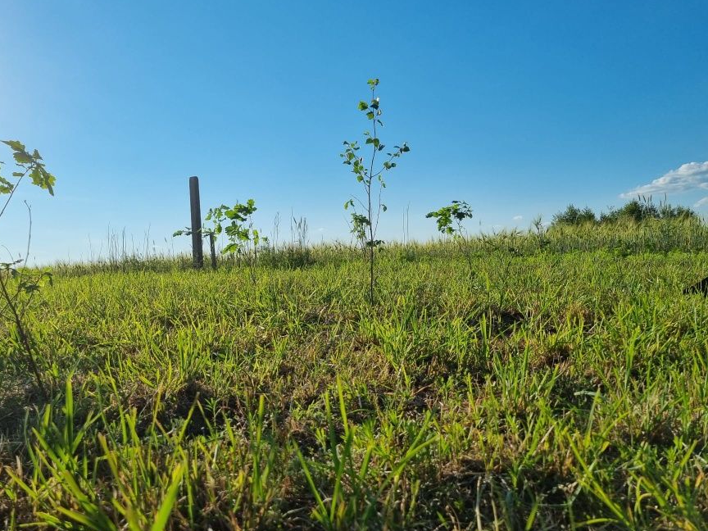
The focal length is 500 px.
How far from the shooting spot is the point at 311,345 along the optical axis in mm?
2586

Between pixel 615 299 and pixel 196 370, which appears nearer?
pixel 196 370

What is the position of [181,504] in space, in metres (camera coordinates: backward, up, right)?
(-1.26, -0.61, -0.44)

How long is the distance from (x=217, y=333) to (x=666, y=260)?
19.1 feet

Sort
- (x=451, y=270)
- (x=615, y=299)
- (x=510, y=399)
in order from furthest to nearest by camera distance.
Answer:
(x=451, y=270)
(x=615, y=299)
(x=510, y=399)

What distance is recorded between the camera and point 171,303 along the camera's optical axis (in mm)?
3588

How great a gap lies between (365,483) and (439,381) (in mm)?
930

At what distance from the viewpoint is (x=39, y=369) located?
2438mm

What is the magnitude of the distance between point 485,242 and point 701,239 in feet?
14.0

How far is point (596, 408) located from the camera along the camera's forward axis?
5.79ft

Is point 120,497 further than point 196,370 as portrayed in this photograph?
No

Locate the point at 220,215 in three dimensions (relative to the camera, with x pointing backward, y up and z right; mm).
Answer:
(-7269, 733, -1961)

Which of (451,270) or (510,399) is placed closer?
(510,399)

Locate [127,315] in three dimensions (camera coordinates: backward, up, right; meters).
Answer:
(-3.35, -0.34, -1.54)

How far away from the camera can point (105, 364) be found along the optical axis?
2421mm

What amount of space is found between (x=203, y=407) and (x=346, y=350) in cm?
76

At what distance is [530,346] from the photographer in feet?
7.91

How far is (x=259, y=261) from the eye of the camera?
28.5 ft

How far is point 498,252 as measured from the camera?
8.55 metres

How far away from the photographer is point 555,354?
2.36 m

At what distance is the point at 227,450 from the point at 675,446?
135 cm

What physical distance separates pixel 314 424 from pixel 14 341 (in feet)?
6.80

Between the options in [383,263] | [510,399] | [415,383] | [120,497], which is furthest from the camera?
[383,263]
